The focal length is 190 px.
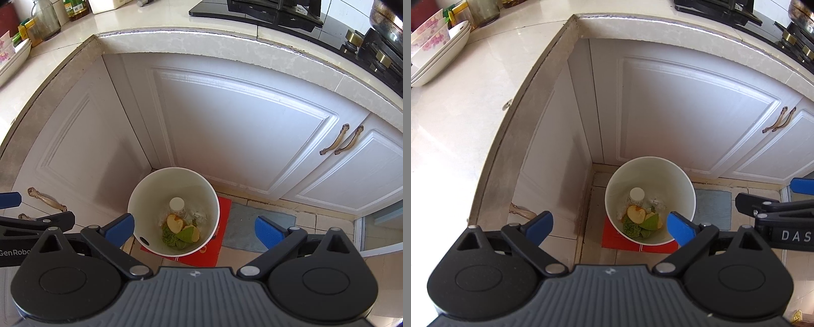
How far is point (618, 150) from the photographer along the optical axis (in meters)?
0.783

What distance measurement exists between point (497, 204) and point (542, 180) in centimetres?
23.9

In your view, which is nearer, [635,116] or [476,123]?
[476,123]

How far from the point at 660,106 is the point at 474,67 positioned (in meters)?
0.454

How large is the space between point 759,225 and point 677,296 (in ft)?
0.246

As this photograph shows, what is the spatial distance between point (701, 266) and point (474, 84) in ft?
0.873

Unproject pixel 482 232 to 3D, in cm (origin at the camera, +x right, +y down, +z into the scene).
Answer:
(-6.8, 3.4, 7.9)

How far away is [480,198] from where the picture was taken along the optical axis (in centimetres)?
12.0

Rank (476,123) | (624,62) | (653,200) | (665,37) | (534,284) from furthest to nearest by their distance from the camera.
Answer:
(653,200) > (624,62) > (665,37) > (476,123) > (534,284)

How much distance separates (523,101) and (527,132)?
0.035 m

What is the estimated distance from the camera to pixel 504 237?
8.2 centimetres

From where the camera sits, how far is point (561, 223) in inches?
21.53

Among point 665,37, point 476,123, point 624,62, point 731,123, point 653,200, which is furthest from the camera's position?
point 653,200

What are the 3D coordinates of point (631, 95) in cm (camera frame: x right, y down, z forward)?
(5.5, -19.8, 47.6)

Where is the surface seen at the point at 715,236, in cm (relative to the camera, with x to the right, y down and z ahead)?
(5.3, 3.4, 8.1)

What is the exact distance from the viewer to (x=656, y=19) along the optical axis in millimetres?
226

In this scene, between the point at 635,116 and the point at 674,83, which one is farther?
the point at 635,116

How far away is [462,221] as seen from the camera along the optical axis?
108mm

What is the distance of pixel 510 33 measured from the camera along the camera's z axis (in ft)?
0.717

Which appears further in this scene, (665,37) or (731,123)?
(731,123)

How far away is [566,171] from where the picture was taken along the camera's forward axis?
53.8 cm

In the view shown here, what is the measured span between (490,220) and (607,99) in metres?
0.454

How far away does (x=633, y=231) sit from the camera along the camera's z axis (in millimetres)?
661
